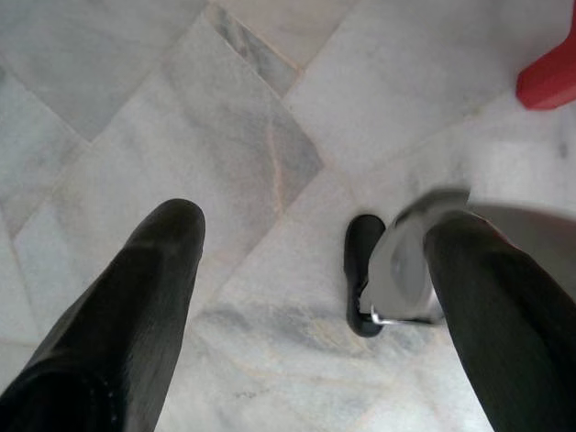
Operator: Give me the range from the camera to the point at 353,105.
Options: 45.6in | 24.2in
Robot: 24.2in
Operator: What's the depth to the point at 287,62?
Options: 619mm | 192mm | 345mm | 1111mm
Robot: 619mm
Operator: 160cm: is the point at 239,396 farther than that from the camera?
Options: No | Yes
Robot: No
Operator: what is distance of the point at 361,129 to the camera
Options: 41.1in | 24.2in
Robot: 24.2in
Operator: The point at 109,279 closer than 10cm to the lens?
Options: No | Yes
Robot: Yes
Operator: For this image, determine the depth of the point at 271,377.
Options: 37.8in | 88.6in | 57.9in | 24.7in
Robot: 24.7in
